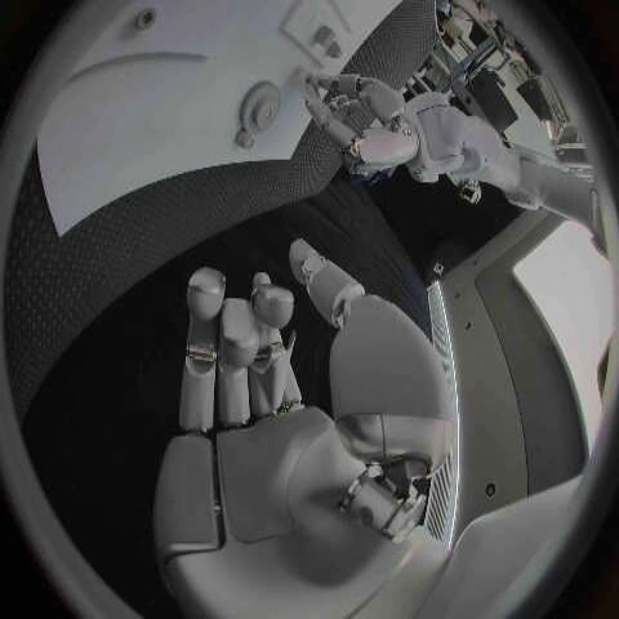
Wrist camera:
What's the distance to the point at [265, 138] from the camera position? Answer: 21.4cm.
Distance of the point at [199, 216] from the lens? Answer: 22.9cm.
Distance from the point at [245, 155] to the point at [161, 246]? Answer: 16.5cm.
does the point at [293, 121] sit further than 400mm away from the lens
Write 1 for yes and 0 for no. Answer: 0
